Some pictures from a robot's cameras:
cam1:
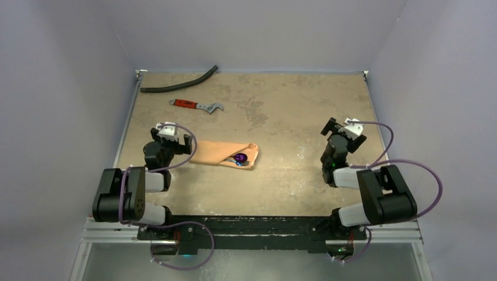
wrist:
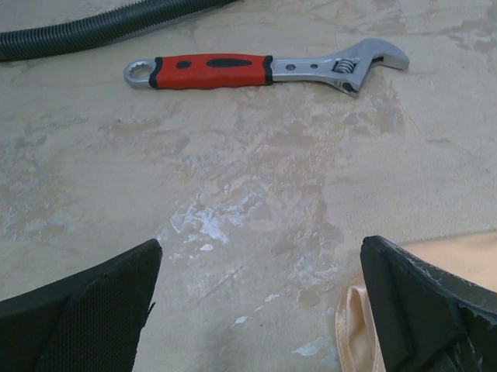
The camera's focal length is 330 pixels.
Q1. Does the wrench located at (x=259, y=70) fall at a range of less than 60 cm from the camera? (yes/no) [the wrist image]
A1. Yes.

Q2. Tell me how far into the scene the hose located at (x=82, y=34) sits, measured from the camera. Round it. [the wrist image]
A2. 34 cm.

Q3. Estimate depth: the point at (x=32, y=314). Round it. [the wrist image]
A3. 8 cm.

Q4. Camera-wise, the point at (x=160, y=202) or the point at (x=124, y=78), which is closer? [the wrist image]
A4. The point at (x=160, y=202).

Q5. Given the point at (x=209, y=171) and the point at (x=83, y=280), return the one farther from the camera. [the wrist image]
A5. The point at (x=209, y=171).

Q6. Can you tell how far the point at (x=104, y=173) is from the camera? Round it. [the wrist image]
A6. 27 cm.

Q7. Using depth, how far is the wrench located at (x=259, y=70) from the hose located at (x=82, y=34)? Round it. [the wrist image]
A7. 18 cm.

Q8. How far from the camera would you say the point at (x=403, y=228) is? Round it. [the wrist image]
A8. 22 cm.

